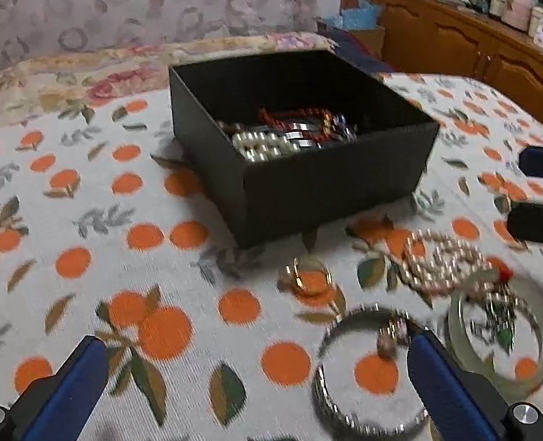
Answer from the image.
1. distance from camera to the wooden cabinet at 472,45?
129.7 cm.
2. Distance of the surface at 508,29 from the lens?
123.5 cm.
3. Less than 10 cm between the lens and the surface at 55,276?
No.
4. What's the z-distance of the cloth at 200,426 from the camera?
12.7 cm.
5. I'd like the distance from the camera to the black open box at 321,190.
18.8 cm.
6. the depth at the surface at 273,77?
26.8 cm.
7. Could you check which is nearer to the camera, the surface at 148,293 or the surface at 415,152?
The surface at 148,293.
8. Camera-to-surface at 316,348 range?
15.7 cm.
